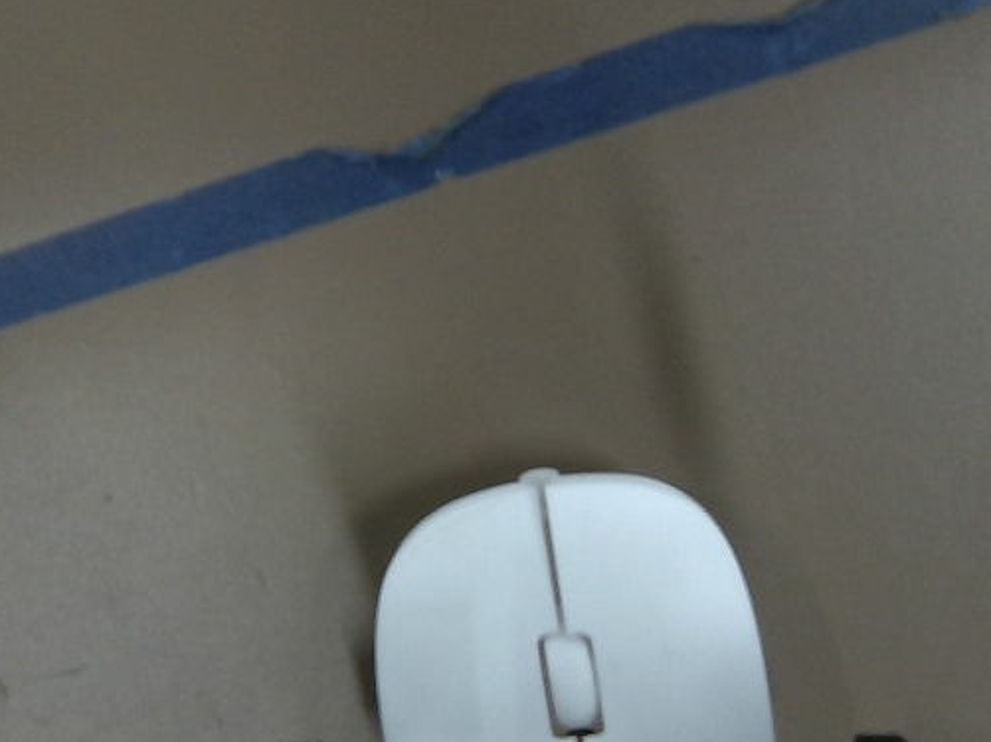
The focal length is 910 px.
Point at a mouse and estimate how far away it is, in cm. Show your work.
Location: (576, 701)
Edges: (377, 706), (766, 681)
Size in the image = sqrt((766 - 377)^2 + (706 - 681)^2) = 390 px
Actual size: about 5.7 cm
Distance from the camera = focal length * actual size / size in the image = 910 * 5.7 / 390 = 13.3 cm
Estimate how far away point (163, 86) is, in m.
0.125
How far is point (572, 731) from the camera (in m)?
0.133
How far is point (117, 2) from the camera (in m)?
0.121
